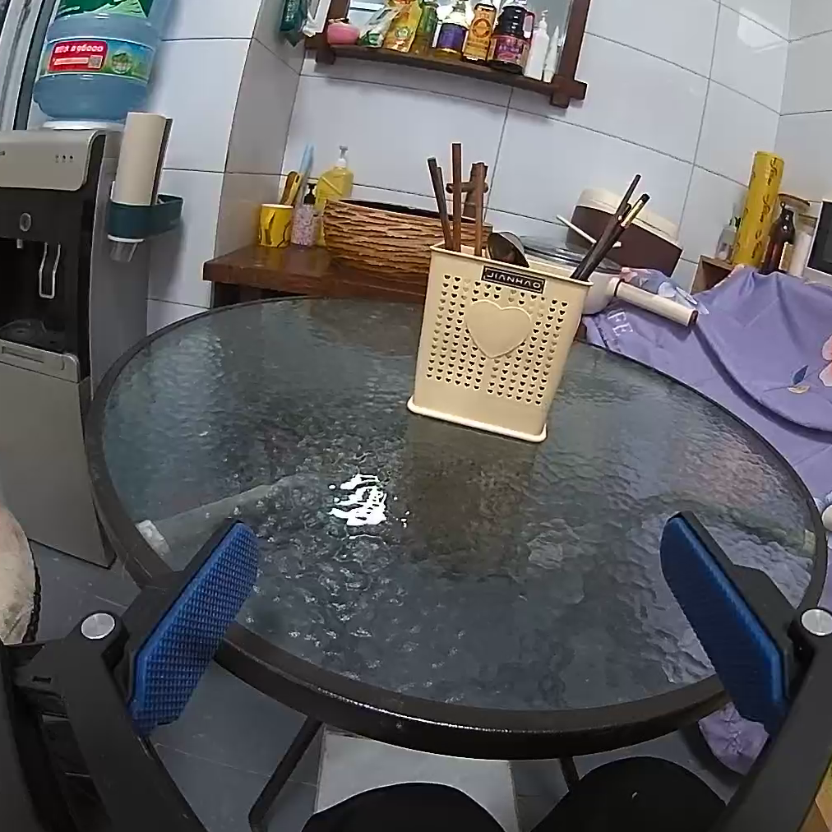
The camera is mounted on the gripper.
Checking: how far is the cream perforated utensil holder at x=500, y=327 from my camera right now, in cm? Leave out the unit.
43.5
Planning a pinch grasp: is the cream perforated utensil holder at x=500, y=327 narrower than the 6.6 centimeters finger gap? Write 1 for yes and 0 for no.
0
